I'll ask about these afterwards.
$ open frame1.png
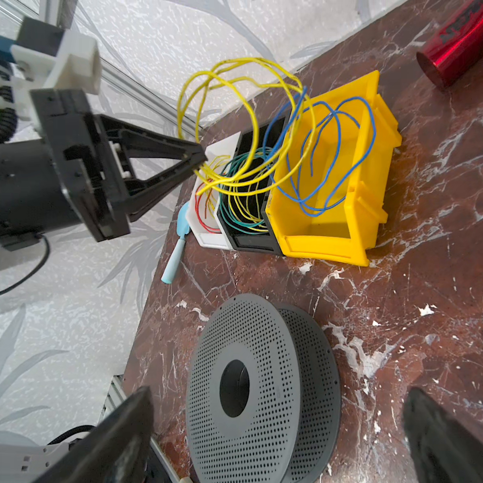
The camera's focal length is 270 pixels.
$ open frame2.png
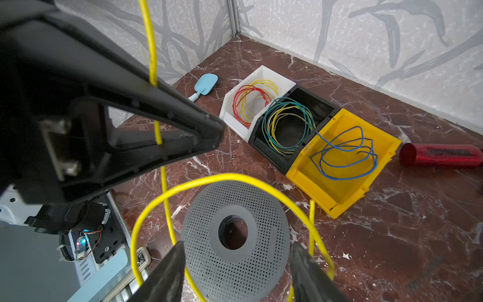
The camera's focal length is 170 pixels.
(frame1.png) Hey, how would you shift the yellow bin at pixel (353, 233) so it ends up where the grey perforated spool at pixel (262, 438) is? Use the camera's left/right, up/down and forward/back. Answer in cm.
left 8.8 centimeters, down 18.1 centimeters and back 0.7 centimeters
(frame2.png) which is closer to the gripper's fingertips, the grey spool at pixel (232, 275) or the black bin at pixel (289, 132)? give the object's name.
the grey spool
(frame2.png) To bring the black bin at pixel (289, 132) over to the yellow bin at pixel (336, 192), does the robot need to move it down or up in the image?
down
